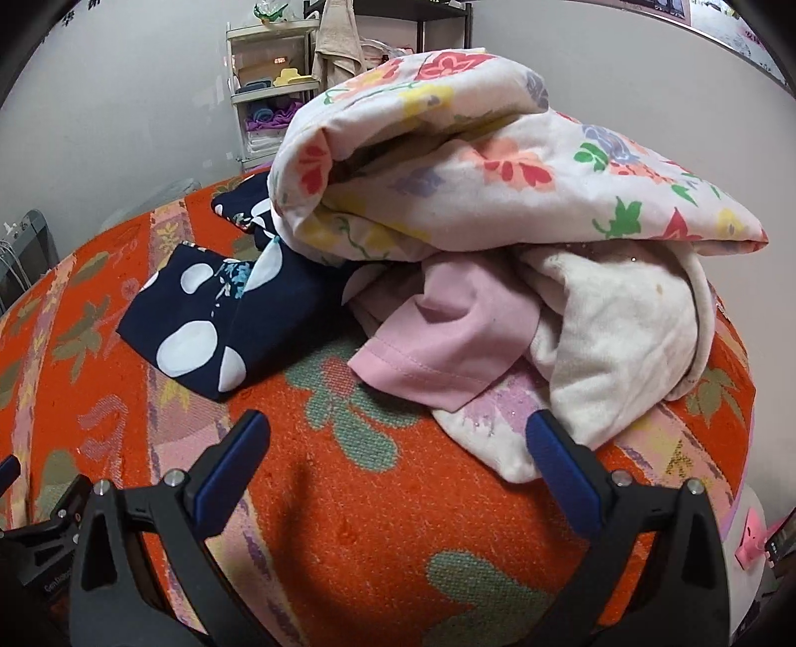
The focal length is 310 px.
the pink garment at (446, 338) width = 85 mm.
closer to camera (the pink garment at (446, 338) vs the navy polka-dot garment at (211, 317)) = The pink garment.
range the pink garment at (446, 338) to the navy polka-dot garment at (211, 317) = 165 mm.
